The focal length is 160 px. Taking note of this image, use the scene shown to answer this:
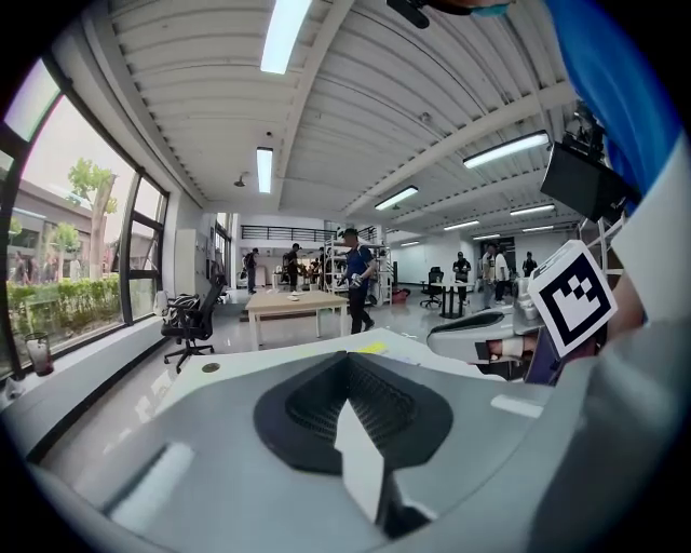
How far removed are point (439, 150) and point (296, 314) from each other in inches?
165.45

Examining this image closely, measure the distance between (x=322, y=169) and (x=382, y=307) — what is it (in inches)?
144.81

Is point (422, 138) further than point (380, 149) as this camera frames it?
No

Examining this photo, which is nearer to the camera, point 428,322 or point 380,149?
point 380,149

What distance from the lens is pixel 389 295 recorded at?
15.944 feet

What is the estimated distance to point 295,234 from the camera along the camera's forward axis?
16.875 ft

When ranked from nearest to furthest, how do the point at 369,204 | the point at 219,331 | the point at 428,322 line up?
the point at 219,331, the point at 428,322, the point at 369,204

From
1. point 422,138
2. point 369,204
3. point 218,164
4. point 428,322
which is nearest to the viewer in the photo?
point 422,138

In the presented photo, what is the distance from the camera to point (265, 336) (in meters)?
2.404

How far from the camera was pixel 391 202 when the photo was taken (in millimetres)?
3142

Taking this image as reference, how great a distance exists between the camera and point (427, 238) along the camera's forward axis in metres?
5.204

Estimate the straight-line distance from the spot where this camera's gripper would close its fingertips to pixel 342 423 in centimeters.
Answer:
26.0

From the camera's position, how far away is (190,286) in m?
2.174

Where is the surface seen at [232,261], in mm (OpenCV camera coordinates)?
(-3606, -364, 4776)

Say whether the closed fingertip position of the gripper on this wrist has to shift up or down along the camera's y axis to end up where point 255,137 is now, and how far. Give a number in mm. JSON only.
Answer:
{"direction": "up", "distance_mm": 1844}

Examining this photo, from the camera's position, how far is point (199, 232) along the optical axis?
2341 millimetres

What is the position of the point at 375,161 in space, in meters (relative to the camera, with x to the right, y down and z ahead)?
(0.540, -1.824, 2.329)

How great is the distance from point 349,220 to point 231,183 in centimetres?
315.7

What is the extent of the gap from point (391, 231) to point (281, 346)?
480.0cm

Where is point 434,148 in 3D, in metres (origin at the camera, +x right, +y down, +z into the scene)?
(1.320, -1.781, 1.801)

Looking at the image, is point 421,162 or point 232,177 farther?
point 232,177

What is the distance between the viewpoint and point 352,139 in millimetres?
1849

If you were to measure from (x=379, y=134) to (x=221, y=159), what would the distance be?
2373 millimetres

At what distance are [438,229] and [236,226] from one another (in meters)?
6.648

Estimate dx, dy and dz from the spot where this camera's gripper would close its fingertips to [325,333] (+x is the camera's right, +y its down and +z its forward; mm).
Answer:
(-287, 959, 2516)

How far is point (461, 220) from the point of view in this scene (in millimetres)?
4678

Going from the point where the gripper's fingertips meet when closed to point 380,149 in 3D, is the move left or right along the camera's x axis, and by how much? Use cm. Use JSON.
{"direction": "right", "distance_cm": 56.1}
